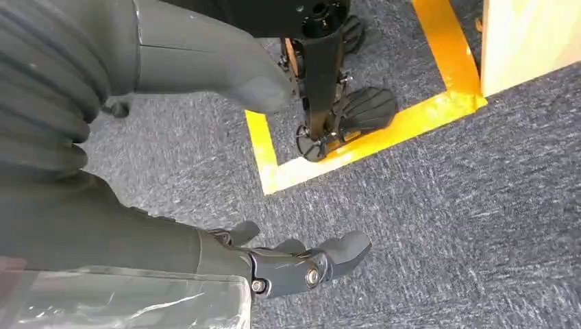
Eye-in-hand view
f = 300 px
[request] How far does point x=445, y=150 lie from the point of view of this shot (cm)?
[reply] 58
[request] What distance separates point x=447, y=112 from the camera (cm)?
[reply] 59
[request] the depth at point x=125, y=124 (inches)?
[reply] 42
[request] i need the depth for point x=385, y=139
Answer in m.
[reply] 0.64
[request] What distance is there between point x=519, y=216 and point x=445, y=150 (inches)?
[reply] 7
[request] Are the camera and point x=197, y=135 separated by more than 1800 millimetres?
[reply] No.
